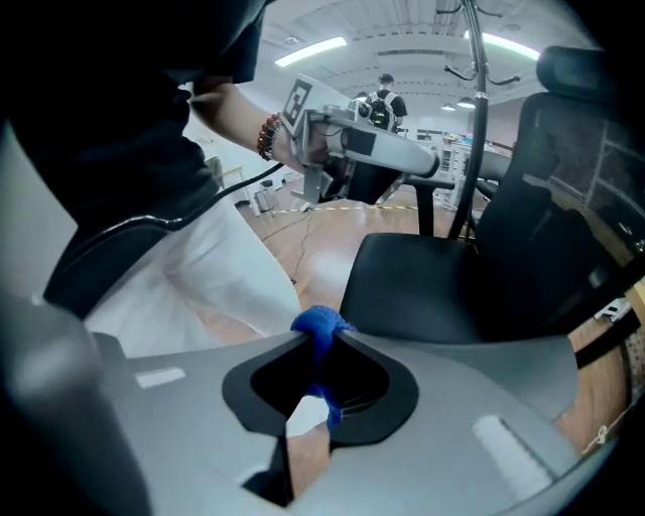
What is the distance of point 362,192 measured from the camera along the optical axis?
7.41 inches

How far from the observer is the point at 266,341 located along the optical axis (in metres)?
0.080

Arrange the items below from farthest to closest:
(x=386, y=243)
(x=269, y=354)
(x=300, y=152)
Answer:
(x=386, y=243)
(x=300, y=152)
(x=269, y=354)

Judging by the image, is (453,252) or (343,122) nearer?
(343,122)

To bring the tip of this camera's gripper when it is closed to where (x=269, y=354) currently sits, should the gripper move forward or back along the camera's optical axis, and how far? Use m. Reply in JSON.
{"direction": "back", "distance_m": 0.041}

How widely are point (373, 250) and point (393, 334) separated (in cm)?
29.3

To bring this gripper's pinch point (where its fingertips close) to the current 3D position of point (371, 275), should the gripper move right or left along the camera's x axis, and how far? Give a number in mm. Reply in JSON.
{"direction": "right", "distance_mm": 151}

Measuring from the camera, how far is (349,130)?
11.8 centimetres

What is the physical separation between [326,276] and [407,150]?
103.4cm

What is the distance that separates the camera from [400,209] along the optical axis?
169.5 cm

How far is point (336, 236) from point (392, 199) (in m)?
1.121

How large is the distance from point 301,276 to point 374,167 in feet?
3.405

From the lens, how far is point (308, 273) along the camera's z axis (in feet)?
3.786

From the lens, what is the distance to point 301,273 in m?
1.164

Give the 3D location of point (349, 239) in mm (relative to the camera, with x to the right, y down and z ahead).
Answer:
(216, -170, 1389)

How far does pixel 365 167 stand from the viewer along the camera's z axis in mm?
170

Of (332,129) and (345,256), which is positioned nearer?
(332,129)

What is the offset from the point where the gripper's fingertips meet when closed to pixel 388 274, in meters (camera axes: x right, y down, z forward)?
(0.204, 0.000, 0.351)

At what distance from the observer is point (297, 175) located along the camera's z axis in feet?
10.283

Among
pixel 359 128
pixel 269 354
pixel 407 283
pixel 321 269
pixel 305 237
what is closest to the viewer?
pixel 269 354

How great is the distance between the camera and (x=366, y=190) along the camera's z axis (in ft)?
0.602

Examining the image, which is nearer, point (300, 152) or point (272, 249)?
point (300, 152)

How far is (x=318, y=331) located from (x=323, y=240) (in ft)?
4.461

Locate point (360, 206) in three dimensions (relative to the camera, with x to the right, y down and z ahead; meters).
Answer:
(0.441, -0.663, 1.867)

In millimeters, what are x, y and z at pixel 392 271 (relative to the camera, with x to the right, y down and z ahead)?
(213, 44, 461)

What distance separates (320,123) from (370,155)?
0.070 m

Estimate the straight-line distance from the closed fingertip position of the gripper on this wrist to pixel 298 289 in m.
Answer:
0.980
